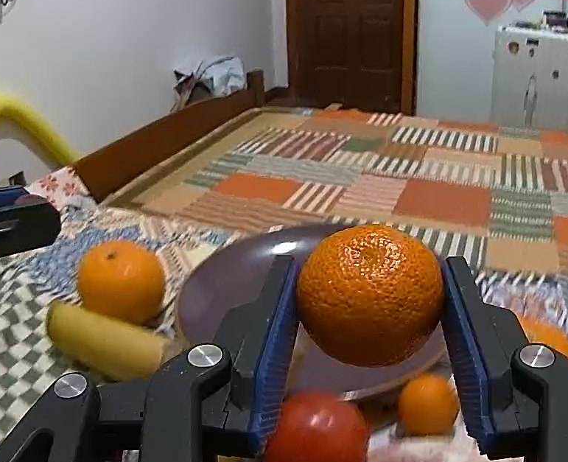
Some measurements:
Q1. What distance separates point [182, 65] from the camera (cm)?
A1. 206.2 centimetres.

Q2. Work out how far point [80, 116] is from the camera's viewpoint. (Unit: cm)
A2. 155.4 centimetres.

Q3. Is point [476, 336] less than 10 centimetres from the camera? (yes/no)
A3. Yes.

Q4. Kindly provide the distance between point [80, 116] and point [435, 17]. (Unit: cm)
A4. 161.0 centimetres.

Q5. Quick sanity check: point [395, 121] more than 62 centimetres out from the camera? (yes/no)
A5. Yes.

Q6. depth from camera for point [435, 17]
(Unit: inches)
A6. 73.6 inches.

